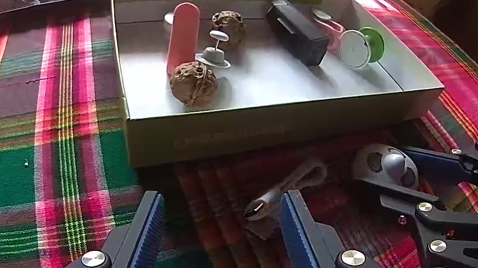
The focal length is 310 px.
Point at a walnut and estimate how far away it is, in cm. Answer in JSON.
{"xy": [194, 83], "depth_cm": 17.1}
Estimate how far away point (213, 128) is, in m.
0.146
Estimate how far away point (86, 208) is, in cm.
13.6
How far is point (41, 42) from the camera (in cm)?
21.5
